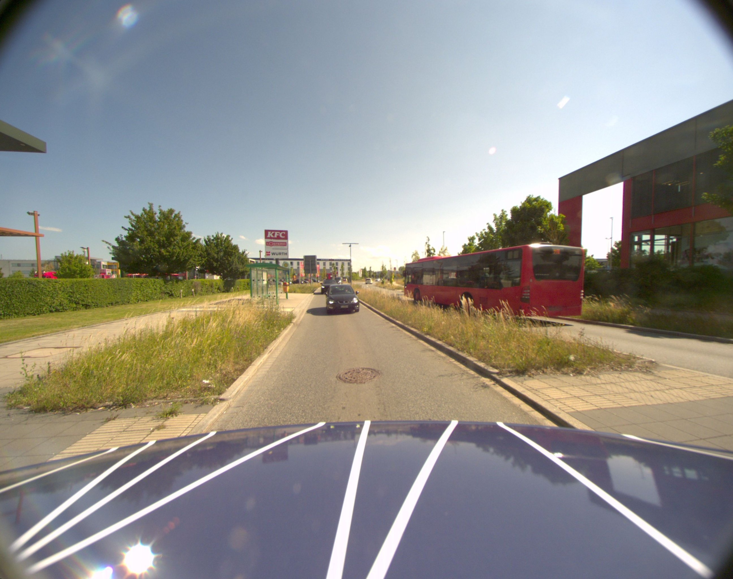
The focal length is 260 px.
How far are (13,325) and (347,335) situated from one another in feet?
36.1

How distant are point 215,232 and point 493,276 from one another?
1125 inches

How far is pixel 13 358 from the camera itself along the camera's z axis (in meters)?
5.37

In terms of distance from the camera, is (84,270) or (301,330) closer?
(301,330)

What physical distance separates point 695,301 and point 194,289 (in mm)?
31260

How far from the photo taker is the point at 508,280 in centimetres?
951

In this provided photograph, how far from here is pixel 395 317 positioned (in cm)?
994

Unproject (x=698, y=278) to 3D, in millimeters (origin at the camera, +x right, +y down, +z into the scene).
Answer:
(16799, -721, 13077)

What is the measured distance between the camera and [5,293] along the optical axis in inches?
347

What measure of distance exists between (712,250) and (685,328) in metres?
16.0

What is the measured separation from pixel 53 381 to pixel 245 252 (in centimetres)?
2765

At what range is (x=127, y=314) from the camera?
11368mm

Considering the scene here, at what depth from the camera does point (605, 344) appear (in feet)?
22.2

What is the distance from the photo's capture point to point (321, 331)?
9273 mm

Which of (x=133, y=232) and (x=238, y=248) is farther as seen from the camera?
(x=238, y=248)

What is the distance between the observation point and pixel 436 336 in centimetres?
662

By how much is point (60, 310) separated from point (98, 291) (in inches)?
73.1

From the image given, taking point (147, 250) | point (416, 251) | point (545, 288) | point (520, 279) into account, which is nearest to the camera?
point (545, 288)

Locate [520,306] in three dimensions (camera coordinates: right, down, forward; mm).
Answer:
(5235, 480, 8810)

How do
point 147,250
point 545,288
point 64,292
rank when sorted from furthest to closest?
point 147,250 > point 64,292 > point 545,288

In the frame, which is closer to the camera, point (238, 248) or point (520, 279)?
point (520, 279)

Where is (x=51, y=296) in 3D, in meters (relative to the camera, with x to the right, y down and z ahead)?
(-12.65, 0.15, 10.30)

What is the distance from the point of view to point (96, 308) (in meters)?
12.3
